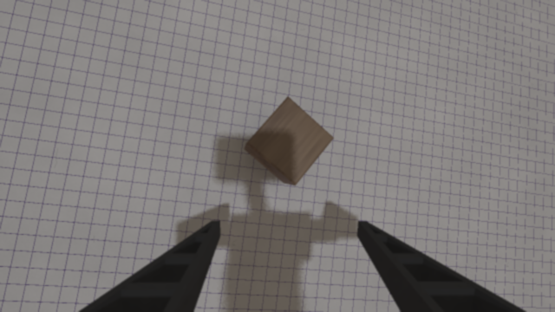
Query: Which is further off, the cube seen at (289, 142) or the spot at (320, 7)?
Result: The spot at (320, 7)
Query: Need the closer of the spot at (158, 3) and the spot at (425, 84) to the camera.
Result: The spot at (158, 3)
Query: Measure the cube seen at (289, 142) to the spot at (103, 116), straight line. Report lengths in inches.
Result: 5 inches
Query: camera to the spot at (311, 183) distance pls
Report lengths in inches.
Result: 8 inches
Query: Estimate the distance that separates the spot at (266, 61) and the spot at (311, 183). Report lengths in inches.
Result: 4 inches
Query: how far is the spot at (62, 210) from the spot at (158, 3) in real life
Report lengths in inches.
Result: 7 inches
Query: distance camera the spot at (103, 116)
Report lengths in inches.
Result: 7 inches
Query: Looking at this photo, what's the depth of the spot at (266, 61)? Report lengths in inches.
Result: 8 inches
